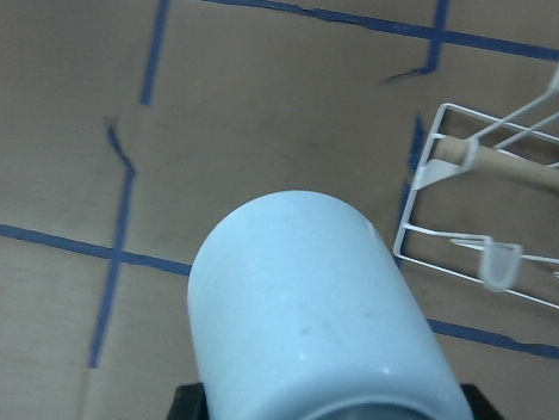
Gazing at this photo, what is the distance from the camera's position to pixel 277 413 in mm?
107

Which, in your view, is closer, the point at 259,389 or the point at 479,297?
the point at 259,389

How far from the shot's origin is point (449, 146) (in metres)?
0.285

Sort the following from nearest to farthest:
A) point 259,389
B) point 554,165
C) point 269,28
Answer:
point 259,389 → point 554,165 → point 269,28

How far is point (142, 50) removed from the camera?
48.8 cm

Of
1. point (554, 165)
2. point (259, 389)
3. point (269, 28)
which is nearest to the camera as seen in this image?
point (259, 389)

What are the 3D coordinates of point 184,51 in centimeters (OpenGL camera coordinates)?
(-8.3, 13.8, -48.3)

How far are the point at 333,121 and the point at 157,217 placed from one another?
0.569ft

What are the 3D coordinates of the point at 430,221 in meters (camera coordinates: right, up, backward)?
(0.126, -0.009, -0.455)

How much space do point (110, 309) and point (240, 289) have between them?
15.11 inches

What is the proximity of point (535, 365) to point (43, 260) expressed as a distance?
1.409 ft

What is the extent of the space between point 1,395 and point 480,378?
0.418 m

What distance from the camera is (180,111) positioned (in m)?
0.483

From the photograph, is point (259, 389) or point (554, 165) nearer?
point (259, 389)

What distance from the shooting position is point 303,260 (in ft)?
0.450

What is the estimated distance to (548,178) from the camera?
278 mm

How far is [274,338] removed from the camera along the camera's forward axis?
4.62 inches

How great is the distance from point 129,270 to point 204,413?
35.9 centimetres

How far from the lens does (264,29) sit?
475 mm

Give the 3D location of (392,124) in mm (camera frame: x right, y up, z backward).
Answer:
(95, 72, -460)

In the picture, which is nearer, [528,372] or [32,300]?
[528,372]

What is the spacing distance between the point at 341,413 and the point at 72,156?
17.39 inches

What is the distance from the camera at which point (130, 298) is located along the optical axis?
19.13 inches
